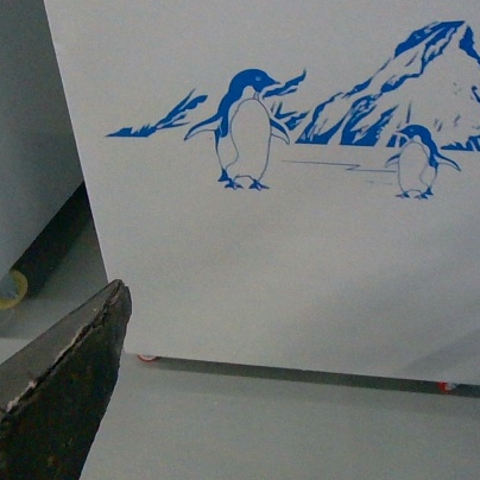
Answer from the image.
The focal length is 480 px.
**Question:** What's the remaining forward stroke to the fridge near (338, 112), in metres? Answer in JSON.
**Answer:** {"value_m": 0.329}

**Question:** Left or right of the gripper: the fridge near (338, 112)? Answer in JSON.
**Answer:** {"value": "right"}

